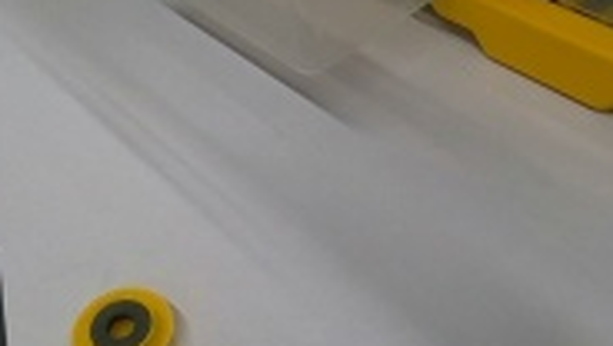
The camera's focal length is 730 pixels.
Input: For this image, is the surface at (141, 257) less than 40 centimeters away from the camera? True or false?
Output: true
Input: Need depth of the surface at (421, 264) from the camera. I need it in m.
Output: 0.219 meters, roughly.
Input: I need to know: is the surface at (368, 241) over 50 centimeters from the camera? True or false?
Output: false
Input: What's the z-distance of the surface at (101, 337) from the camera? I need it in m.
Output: Somewhere near 0.203 meters.
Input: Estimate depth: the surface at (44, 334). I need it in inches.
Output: Depth: 8.3 inches.
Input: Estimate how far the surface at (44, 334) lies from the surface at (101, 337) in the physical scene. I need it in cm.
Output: Close to 2.1 centimeters.
